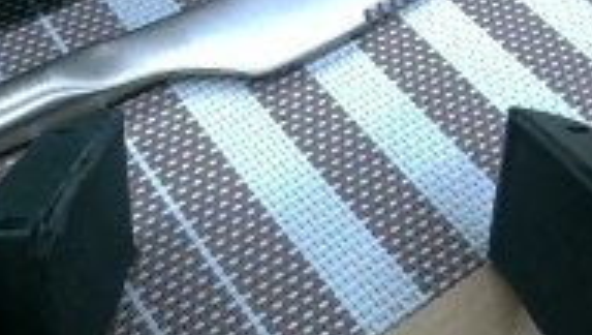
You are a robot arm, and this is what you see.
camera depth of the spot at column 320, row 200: 11.0 centimetres
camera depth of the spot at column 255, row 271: 10.3 centimetres
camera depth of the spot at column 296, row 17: 12.4 centimetres
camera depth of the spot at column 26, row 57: 12.3 centimetres
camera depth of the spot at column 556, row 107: 12.2 centimetres
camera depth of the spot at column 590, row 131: 8.9 centimetres
